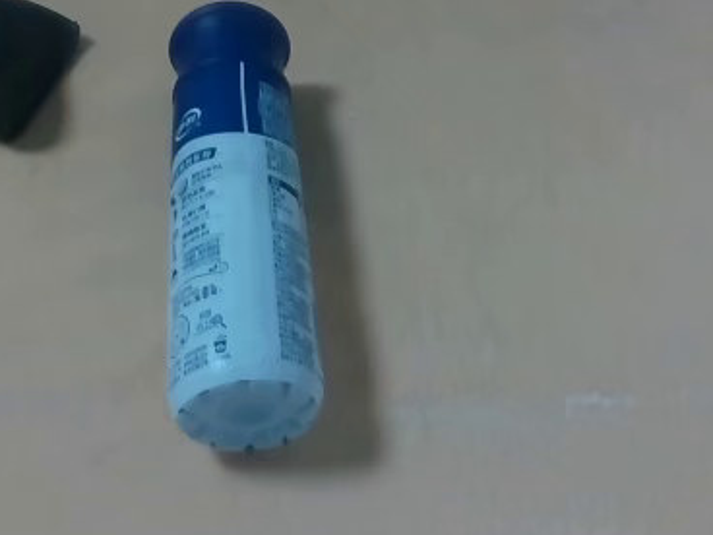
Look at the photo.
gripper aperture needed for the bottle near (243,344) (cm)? It measures about 4.6 cm.
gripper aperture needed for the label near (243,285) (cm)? It measures about 4.6 cm.
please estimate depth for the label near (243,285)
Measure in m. 0.378 m or so.
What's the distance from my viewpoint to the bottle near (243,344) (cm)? Somewhere near 36.5 cm.
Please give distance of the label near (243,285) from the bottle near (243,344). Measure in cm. About 2.2 cm.
